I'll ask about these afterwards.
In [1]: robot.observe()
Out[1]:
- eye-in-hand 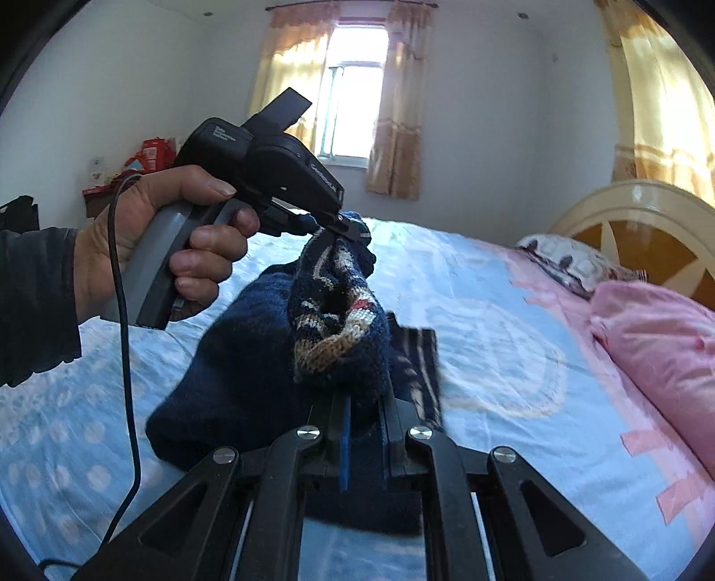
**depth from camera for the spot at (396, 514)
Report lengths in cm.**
15.3

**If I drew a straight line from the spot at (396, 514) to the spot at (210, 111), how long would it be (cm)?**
303.4

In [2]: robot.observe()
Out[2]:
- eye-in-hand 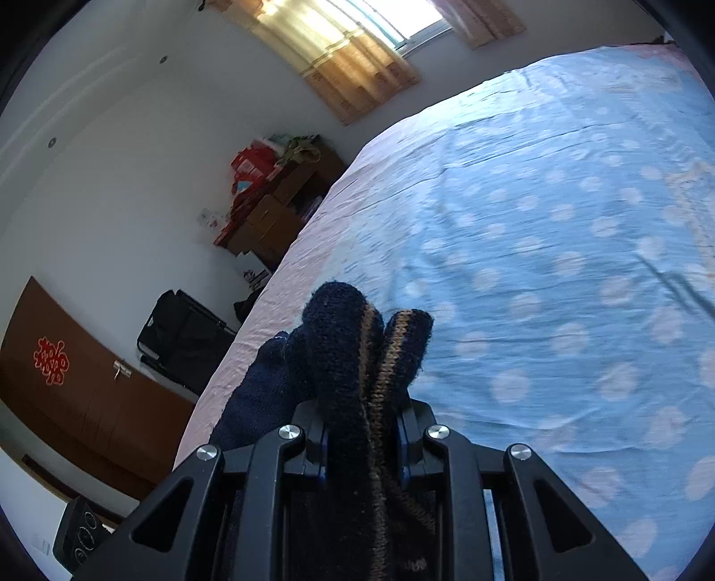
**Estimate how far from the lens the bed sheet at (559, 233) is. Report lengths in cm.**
21.0

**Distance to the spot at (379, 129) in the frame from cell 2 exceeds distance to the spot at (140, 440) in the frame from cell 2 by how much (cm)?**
56.0

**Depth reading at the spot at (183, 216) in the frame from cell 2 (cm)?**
175.4

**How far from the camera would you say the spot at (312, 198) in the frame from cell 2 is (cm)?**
209.5

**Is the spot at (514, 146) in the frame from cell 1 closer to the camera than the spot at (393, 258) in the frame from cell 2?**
no

